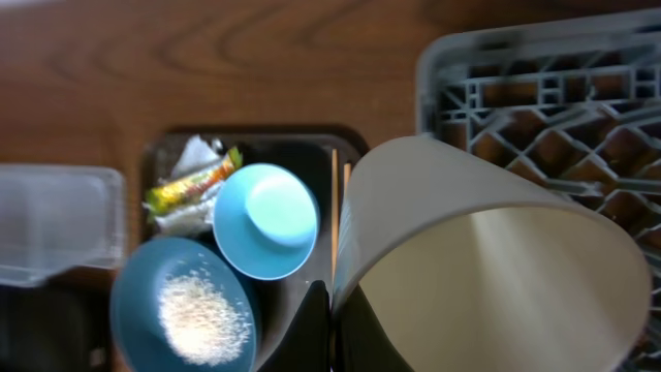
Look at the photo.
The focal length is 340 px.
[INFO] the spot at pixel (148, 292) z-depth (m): 0.44
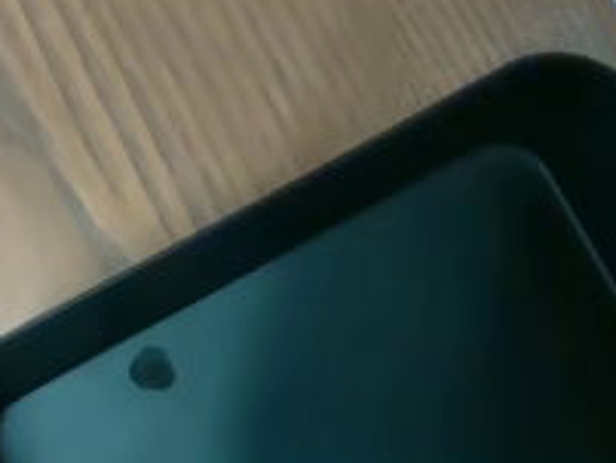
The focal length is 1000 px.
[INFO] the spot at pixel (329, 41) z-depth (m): 0.27
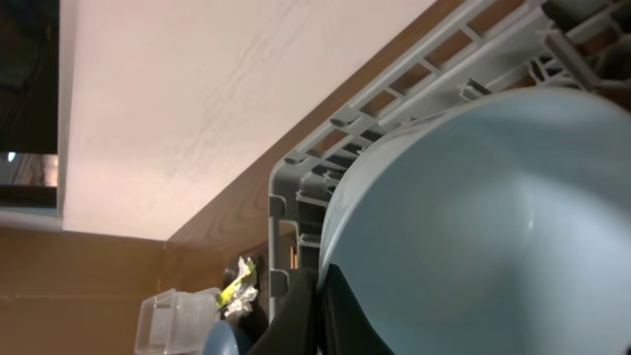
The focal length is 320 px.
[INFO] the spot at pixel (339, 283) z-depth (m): 0.08
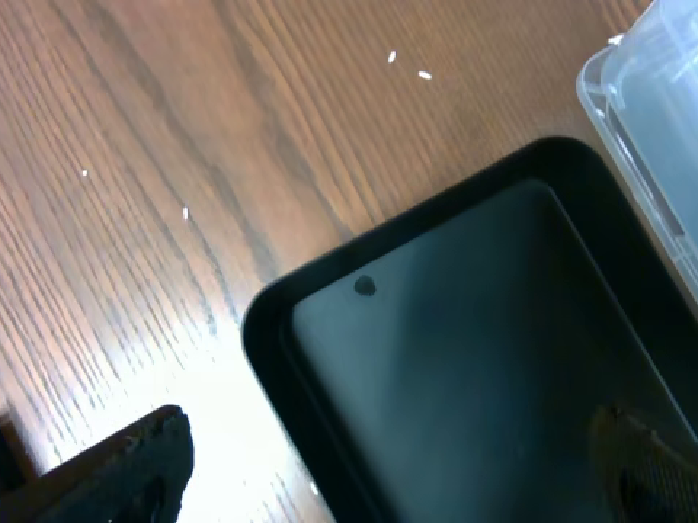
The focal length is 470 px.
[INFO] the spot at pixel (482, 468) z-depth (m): 0.24
